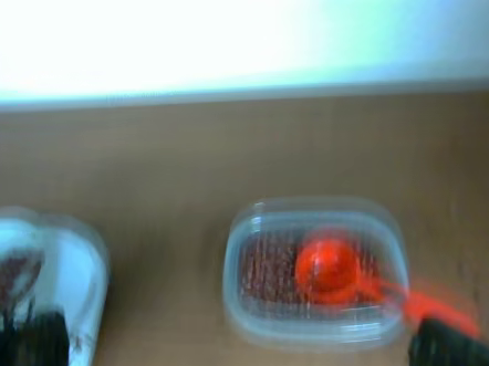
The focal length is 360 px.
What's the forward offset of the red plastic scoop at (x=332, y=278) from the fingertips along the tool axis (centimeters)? Roughly 20.0 cm ahead of the tips.
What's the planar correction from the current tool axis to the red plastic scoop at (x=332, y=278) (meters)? It's 0.080 m to the right and 0.134 m down in the gripper's frame.
